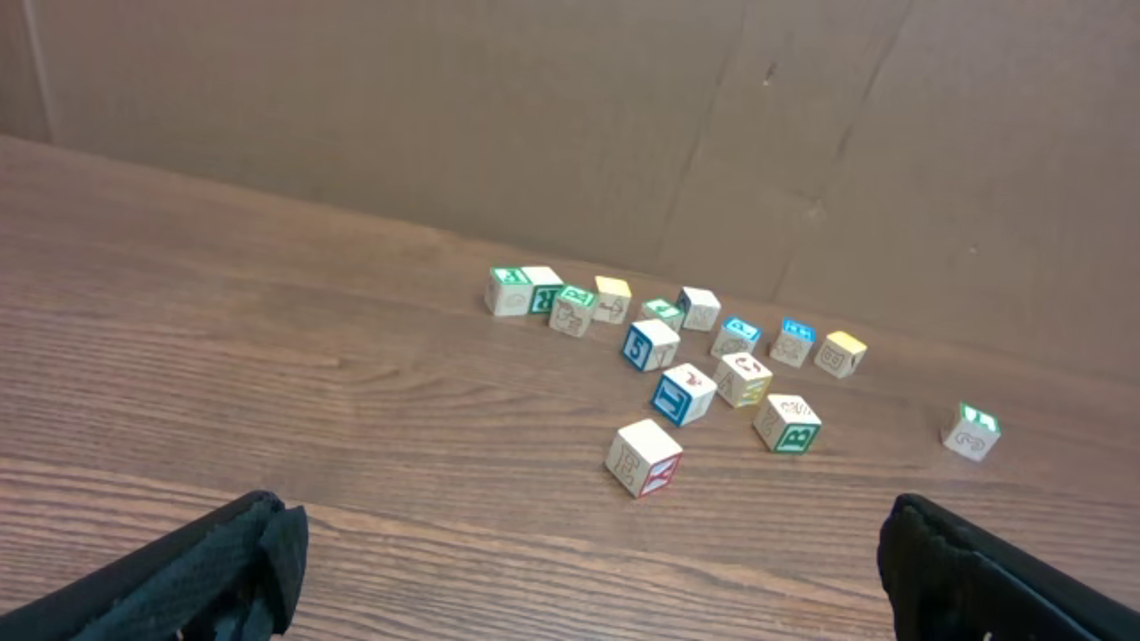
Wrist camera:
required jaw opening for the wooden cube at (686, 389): 4.0 centimetres
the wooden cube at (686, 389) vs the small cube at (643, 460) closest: the small cube
